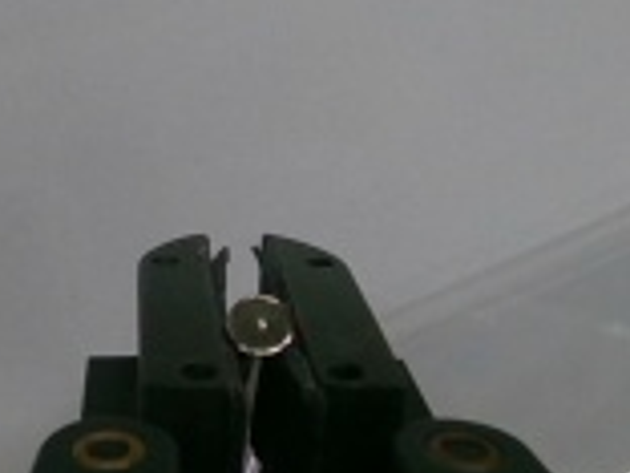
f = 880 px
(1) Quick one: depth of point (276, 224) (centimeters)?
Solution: 15.6 centimeters
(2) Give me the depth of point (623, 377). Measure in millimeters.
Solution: 165 millimeters
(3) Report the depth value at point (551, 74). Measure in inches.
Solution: 7.2 inches
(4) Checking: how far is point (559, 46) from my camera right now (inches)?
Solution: 7.3 inches
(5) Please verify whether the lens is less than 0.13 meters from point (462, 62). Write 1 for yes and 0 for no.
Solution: 0
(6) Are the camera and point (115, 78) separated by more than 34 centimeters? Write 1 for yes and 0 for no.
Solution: 0
